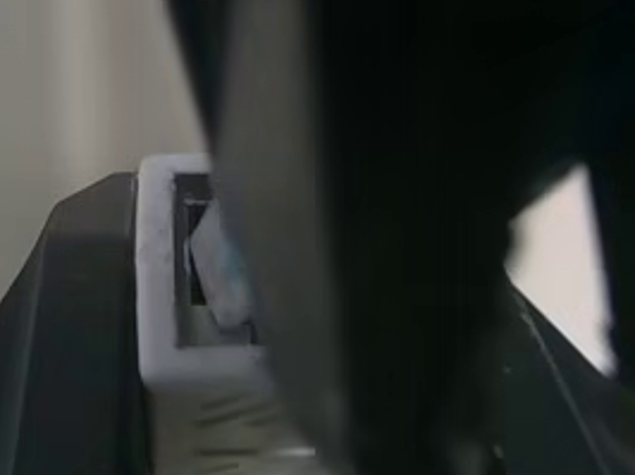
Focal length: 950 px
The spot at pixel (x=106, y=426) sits 6.3 centimetres from the camera.
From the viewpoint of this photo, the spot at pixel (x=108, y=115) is 10.9 centimetres away.
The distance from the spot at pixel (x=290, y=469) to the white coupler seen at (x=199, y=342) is 2.0 centimetres.
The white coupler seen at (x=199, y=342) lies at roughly 7.3 centimetres from the camera.
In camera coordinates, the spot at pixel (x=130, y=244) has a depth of 7.7 centimetres.
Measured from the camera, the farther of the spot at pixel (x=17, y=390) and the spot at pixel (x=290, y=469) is the spot at pixel (x=290, y=469).
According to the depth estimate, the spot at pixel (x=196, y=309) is 7.3 centimetres from the camera.
